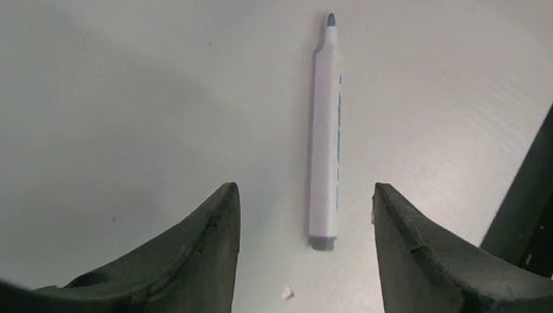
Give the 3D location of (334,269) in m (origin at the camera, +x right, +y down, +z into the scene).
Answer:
(0.027, 0.053, 0.207)

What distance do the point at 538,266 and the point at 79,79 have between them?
24.0cm

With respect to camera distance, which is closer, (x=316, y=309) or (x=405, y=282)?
(x=405, y=282)

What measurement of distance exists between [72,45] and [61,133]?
4.0 cm

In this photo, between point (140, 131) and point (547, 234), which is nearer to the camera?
point (140, 131)

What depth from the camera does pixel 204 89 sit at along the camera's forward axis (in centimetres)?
20.8

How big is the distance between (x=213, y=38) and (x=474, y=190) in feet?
0.488

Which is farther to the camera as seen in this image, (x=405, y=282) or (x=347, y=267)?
(x=347, y=267)

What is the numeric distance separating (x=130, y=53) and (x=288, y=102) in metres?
0.075

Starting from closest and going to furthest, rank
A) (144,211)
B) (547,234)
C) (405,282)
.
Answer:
(405,282), (144,211), (547,234)

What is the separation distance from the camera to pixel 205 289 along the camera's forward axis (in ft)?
0.312

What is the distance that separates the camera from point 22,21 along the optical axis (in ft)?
0.666

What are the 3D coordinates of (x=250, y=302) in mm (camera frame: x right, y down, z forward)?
(-11, 65, 202)

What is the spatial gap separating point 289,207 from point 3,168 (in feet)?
0.403

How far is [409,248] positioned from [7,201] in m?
0.174

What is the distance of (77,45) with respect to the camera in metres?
0.204

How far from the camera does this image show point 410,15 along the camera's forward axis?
22.3 cm

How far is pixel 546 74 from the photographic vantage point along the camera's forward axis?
0.753 ft

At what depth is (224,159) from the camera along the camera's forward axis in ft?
0.677

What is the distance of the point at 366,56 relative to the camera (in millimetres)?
218

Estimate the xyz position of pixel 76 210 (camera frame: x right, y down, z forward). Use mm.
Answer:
(-85, 23, 198)

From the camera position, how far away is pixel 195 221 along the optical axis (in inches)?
4.30

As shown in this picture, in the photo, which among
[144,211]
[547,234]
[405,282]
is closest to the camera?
[405,282]
